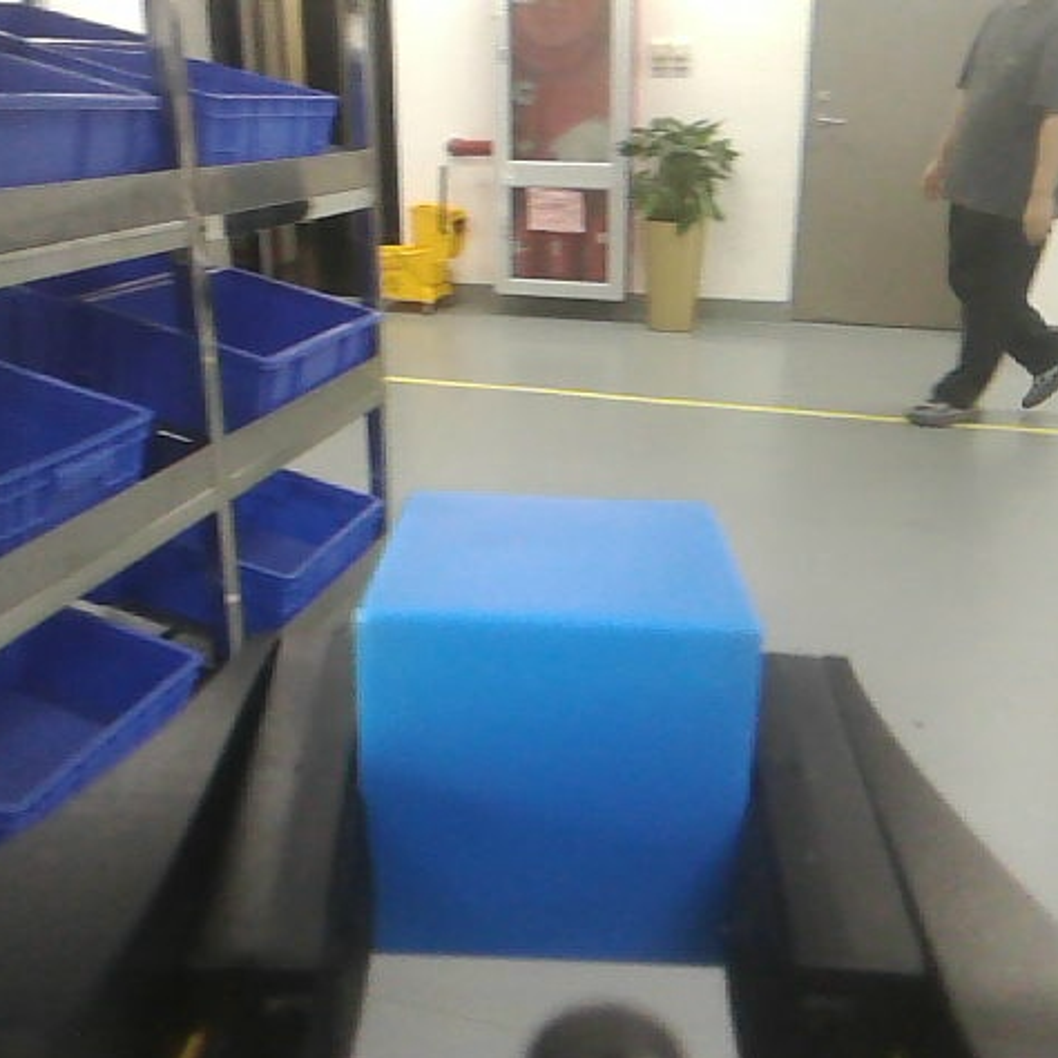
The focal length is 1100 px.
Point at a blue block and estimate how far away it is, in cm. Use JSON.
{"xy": [561, 648], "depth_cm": 9.3}
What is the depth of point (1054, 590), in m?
2.47
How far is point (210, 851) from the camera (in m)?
0.09
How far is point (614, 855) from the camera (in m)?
0.10
